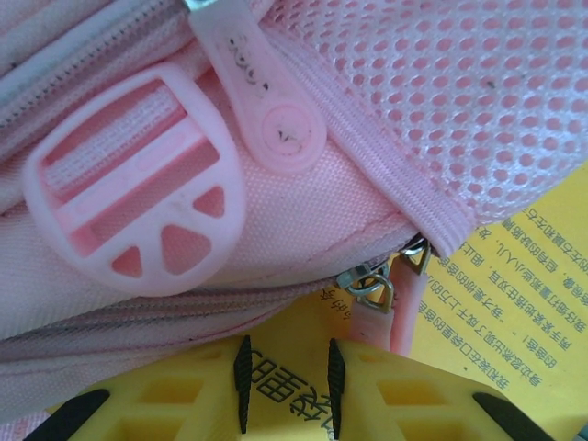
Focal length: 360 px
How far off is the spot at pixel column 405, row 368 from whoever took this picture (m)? Maybe 0.070 metres.
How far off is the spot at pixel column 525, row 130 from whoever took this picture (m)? Maybe 0.061 metres.
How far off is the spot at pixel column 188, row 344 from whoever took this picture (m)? Maybe 0.078 metres.
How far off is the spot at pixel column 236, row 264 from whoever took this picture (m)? Maybe 0.064 metres.
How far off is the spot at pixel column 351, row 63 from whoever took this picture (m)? Maybe 0.061 metres.
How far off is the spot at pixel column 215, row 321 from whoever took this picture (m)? Maybe 0.076 metres.
